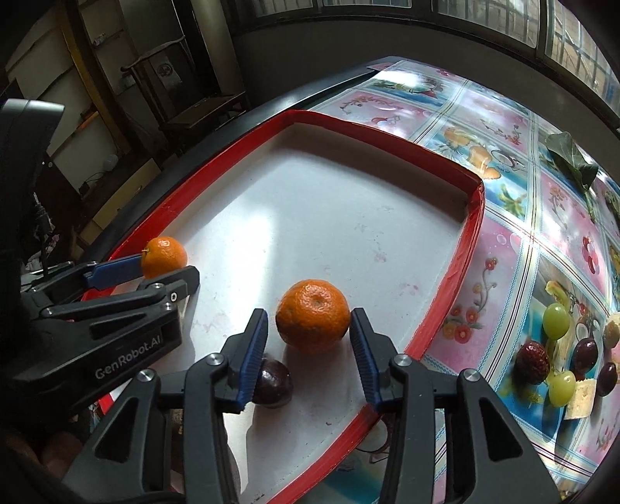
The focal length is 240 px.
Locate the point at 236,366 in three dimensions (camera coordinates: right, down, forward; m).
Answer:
(-0.024, 0.038, 0.072)

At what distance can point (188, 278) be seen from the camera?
14.2 cm

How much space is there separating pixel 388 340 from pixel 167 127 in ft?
5.05

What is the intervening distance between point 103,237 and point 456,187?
1.189ft

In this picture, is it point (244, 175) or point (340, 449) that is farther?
point (244, 175)

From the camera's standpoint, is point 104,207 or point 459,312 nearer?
point 459,312

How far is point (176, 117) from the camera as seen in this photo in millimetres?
1115

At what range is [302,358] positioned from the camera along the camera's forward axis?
12.3 cm

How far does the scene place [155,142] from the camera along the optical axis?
1246 millimetres

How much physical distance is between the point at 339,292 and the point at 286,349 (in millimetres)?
46

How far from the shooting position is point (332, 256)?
6.03 inches

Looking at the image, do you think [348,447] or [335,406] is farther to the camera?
[335,406]

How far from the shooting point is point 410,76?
31.6 cm

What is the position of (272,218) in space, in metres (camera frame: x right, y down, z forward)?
(-0.027, -0.028, 0.178)

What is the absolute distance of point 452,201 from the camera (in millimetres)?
160

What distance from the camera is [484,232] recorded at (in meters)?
0.15

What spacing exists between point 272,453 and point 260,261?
12.2 centimetres

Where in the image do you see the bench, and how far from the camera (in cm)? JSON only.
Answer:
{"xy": [503, 247], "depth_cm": 13.8}
